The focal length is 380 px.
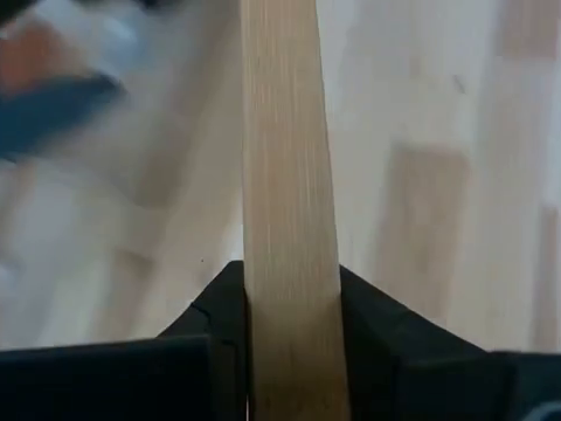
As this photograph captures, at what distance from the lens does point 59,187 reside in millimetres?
278

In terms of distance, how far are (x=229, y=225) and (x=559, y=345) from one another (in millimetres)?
195

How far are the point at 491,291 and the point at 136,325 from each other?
213 mm

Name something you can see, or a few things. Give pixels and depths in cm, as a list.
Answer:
- bench (493,176): 23.4 cm
- flat wooden utensil handle (283,176): 8.7 cm

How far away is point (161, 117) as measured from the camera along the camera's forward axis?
282 millimetres

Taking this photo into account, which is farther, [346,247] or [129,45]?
[129,45]

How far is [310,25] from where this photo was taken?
0.339ft

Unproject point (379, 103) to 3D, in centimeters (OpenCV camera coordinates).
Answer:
(6.6, -7.2, 25.9)

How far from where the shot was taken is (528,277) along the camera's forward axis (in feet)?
0.702

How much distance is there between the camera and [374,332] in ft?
0.218

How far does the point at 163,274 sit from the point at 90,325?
0.194ft

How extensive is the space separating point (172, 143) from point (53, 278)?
5.02 inches

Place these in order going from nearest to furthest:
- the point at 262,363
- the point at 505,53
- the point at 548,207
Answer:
1. the point at 262,363
2. the point at 548,207
3. the point at 505,53

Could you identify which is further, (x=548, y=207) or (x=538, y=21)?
(x=538, y=21)

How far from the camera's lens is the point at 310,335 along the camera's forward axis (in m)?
0.076

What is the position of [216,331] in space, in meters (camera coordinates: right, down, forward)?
(-0.011, 0.021, 0.065)

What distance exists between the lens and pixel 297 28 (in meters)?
0.103

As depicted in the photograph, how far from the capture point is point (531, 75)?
9.81 inches
